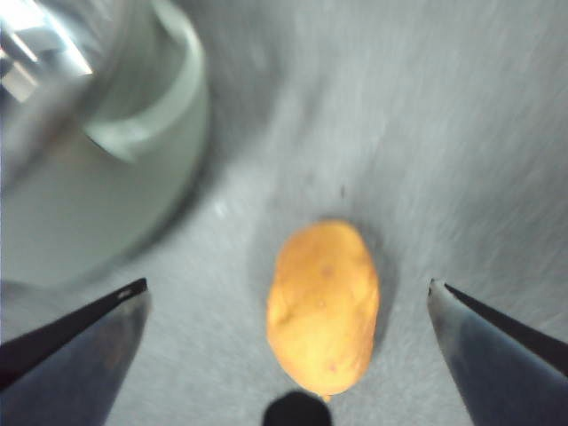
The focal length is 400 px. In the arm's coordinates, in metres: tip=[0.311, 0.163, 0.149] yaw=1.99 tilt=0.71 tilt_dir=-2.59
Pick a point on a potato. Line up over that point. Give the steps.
Potato: at (324, 306)
Going straight down, the gripper lands at: (305, 309)
Error right in the picture ≈ 0.009 m
Error up in the picture ≈ 0.001 m
Picture right, in the arm's axes = (cos(yaw), sin(yaw)) = (cos(1.99), sin(1.99)) = (-0.407, 0.913)
Picture up, in the arm's axes = (-sin(yaw), cos(yaw)) = (-0.913, -0.407)
Move = error right × picture right + error up × picture up = 0.009 × (-0.407, 0.913) + 0.001 × (-0.913, -0.407) = (-0.005, 0.008) m
Goal = tip + move = (0.311, 0.163) + (-0.005, 0.008) = (0.306, 0.171) m
Distance to move = √((-0.005)² + 0.008²) = 0.009 m
Lined up already (within 0.02 m)? 0.009 < 0.02, so yes
